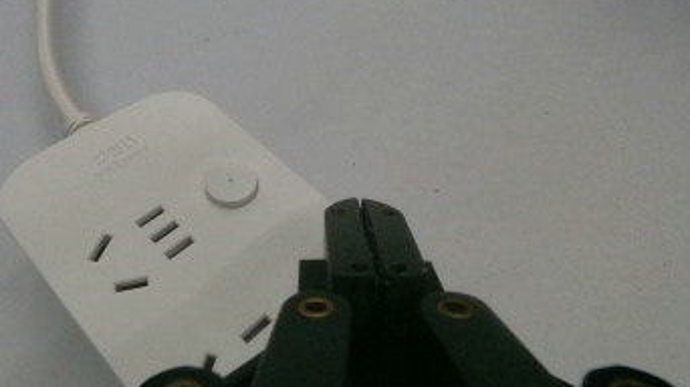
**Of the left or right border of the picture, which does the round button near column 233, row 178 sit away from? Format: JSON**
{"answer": "right"}

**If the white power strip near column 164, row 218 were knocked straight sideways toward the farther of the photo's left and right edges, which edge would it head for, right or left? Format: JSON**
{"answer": "right"}

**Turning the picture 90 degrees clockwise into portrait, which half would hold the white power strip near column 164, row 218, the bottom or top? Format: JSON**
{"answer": "top"}

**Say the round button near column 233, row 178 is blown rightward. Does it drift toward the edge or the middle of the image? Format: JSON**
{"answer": "the middle"}

